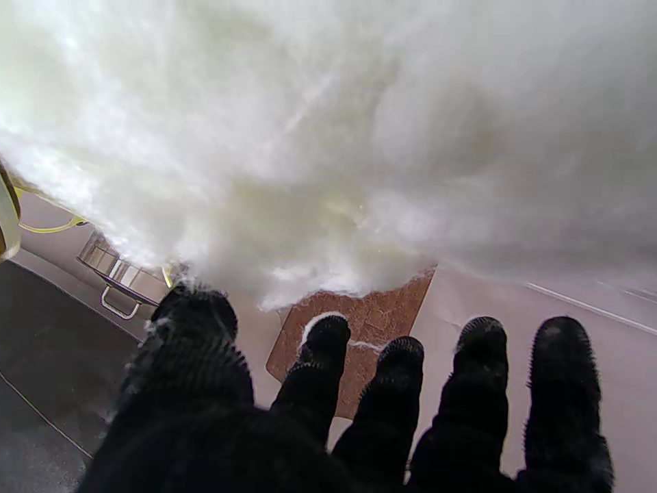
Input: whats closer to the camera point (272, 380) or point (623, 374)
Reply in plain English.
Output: Point (623, 374) is the nearer one.
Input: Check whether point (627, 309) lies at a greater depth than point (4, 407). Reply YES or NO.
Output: NO
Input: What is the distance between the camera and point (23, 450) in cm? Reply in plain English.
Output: The depth is 58.8 cm.
